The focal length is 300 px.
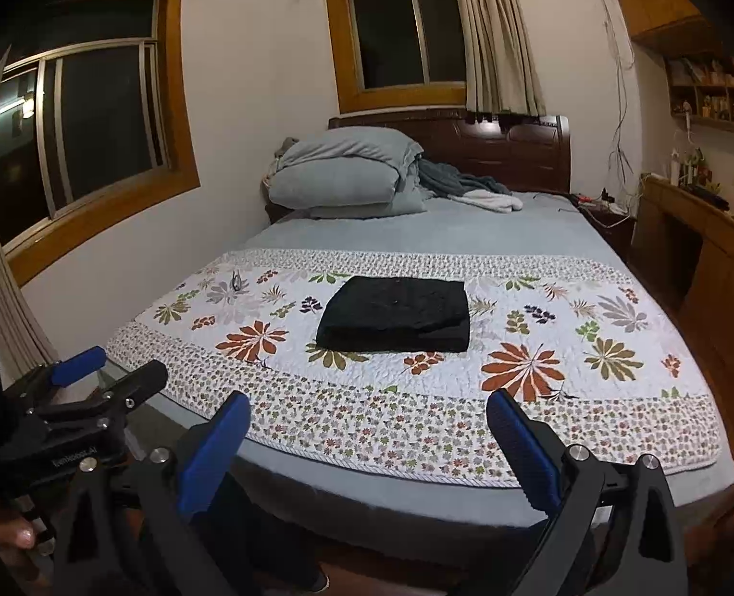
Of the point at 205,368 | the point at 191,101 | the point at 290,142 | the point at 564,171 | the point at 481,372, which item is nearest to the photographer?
the point at 481,372

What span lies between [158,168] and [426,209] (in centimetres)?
156.3

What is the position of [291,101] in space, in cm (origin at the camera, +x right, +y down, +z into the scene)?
(-65.2, -169.6, 207.6)

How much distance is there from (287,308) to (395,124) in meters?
1.790

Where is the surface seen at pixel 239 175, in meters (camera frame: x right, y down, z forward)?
(-0.948, -0.920, 1.918)

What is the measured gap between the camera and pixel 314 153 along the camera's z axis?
1413mm

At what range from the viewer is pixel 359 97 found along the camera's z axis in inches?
77.83

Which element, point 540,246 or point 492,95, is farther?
point 492,95

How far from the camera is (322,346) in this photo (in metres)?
0.639

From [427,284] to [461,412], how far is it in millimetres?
336

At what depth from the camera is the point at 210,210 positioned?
5.676 feet

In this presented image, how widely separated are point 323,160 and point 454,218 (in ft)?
2.389

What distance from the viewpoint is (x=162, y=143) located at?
1.301 m

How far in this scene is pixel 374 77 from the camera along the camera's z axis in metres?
1.935

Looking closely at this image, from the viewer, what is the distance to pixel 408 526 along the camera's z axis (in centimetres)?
33.7

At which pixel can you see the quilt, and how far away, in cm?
(369, 413), 46.9 cm

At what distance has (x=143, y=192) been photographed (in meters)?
1.227

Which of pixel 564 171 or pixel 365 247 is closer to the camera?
pixel 365 247
